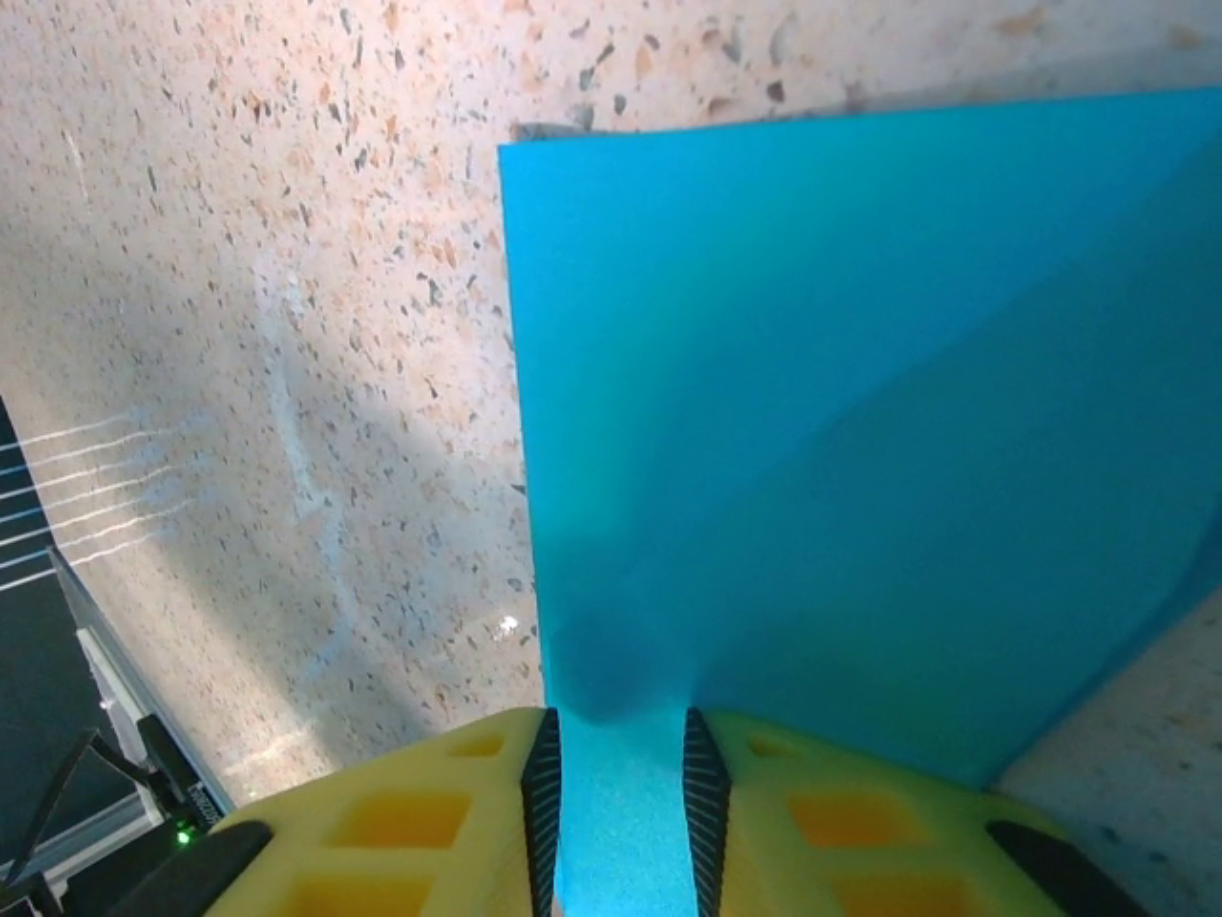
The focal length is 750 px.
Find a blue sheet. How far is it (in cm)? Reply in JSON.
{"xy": [871, 381], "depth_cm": 6.1}
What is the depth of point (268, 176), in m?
0.127
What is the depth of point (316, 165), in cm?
11.5
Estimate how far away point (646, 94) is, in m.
0.069
